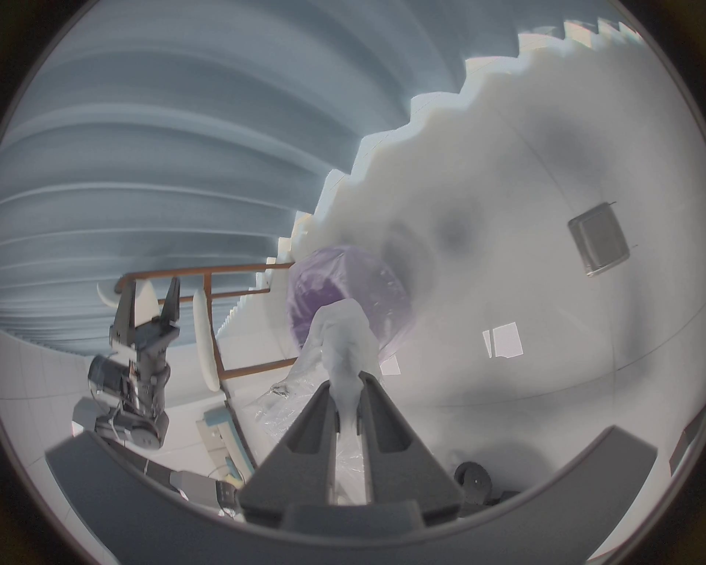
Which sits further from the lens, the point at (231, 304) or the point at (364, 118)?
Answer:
The point at (231, 304)
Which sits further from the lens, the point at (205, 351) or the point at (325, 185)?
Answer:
The point at (325, 185)
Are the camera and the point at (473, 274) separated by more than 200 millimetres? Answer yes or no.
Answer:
Yes
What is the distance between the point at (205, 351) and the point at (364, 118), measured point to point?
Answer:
824 millimetres
